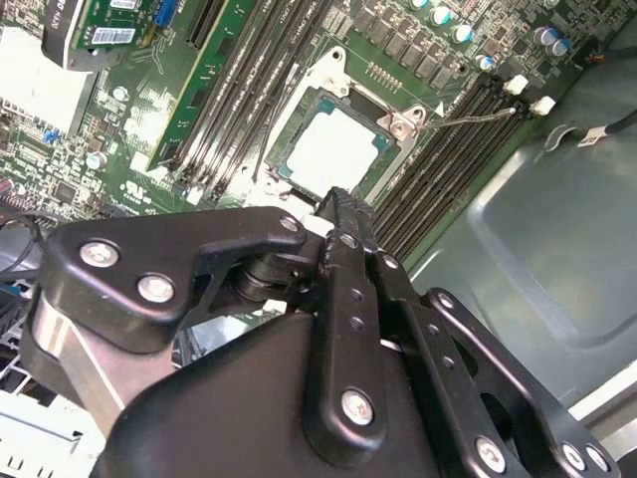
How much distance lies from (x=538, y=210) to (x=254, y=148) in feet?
0.524

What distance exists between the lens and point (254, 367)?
0.067m

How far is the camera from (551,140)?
212 millimetres

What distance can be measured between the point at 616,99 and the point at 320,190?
0.510 ft

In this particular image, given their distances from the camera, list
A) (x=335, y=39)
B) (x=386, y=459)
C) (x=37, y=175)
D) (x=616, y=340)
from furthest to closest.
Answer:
1. (x=37, y=175)
2. (x=335, y=39)
3. (x=616, y=340)
4. (x=386, y=459)

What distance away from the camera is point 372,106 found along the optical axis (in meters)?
0.223

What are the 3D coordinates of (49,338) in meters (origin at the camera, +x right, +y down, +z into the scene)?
(-0.047, 0.018, 0.069)

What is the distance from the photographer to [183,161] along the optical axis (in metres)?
0.238

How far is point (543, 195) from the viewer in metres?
0.202

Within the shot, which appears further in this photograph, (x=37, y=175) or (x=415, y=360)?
(x=37, y=175)

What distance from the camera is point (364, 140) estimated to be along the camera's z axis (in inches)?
8.92

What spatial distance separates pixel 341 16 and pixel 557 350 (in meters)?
0.185

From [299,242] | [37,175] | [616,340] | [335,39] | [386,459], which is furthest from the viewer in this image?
[37,175]

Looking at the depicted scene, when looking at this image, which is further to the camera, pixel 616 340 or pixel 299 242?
pixel 616 340

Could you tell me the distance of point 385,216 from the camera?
10.01 inches

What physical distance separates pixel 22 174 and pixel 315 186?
18.5cm

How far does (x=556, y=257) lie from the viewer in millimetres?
175

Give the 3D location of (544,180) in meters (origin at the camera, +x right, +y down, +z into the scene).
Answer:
(0.121, -0.030, 0.207)

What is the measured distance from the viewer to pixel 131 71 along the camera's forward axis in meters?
0.218

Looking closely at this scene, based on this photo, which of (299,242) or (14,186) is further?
(14,186)

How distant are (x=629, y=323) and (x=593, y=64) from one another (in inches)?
6.04

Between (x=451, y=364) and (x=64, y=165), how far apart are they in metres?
0.255

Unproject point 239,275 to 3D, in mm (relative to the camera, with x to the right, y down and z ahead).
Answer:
(-21, 10, 108)
